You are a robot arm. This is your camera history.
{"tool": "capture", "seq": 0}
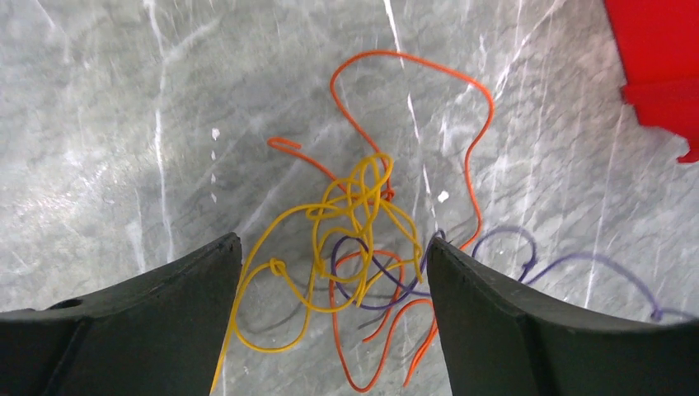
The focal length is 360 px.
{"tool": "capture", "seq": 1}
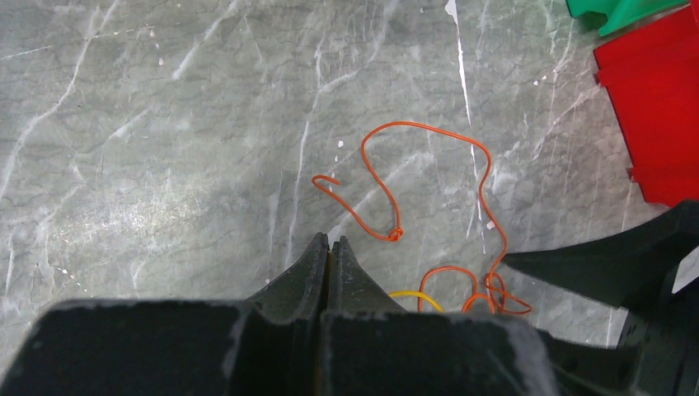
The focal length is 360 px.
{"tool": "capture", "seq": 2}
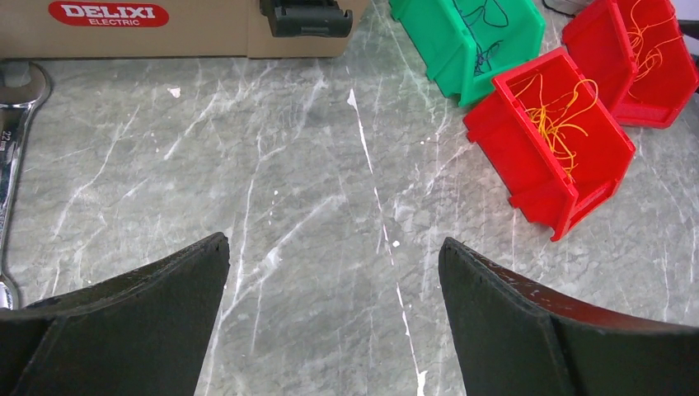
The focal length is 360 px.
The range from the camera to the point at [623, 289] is 0.422 m.
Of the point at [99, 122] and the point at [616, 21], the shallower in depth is the point at [99, 122].
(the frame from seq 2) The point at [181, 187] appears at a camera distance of 0.314 m.
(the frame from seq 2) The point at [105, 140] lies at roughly 0.307 m from the camera.
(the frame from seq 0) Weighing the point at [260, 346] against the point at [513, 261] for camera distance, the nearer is the point at [260, 346].
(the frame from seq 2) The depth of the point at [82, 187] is 0.292 m.
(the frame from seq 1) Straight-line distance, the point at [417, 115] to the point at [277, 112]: 0.096 m.
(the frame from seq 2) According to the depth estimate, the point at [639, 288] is 0.429 m from the camera.
